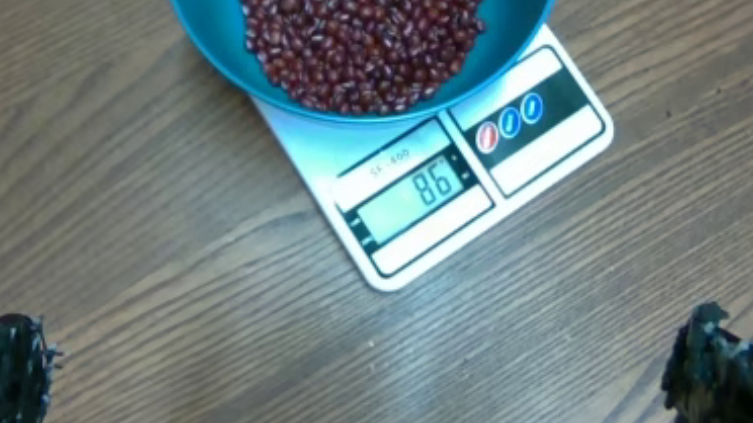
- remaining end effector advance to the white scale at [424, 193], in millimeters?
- 210 mm.
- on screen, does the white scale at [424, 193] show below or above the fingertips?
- Above.
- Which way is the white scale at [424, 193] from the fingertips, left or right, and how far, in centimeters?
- Right 2.9 cm.
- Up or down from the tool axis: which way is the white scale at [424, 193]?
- Down.
